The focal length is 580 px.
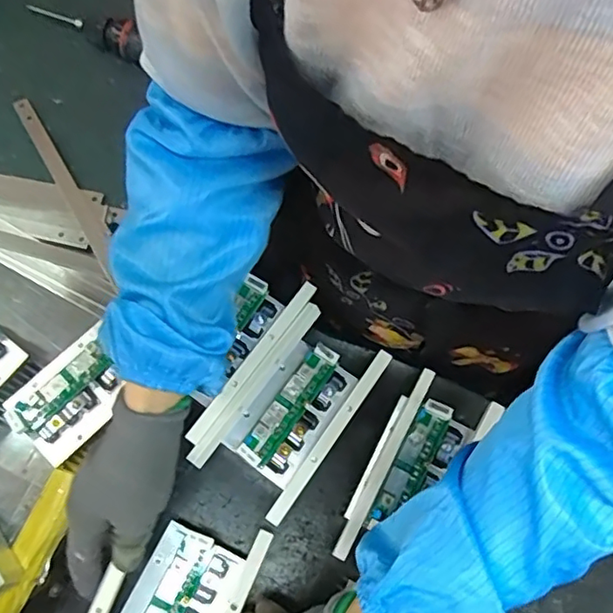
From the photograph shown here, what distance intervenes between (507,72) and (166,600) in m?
0.42

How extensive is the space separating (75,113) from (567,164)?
0.60 meters

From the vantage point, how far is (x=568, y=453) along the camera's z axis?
0.29m

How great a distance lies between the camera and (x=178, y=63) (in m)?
0.33

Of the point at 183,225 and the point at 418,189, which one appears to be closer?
the point at 418,189

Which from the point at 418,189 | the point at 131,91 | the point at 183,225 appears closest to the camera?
the point at 418,189

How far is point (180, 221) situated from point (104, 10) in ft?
1.56

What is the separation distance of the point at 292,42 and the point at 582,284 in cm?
16.1

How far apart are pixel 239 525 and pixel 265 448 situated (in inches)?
3.31

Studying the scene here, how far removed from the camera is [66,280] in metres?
0.58

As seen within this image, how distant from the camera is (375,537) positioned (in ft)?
1.23

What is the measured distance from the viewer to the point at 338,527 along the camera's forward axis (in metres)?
0.51

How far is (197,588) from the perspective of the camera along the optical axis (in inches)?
17.13

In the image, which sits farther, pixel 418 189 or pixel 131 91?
pixel 131 91

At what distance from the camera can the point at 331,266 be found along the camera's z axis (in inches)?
18.82

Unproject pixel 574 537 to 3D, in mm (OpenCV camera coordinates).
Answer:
(133, 118, 294)

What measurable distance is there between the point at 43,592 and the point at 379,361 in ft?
1.18

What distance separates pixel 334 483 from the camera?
529 millimetres

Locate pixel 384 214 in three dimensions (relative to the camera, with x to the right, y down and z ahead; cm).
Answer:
(3.7, -4.4, 29.9)

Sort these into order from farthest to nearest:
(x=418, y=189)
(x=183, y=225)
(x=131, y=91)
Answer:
(x=131, y=91)
(x=183, y=225)
(x=418, y=189)

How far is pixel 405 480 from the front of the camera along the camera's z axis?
481mm

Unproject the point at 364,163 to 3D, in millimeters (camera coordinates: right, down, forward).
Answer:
(24, -62, 272)
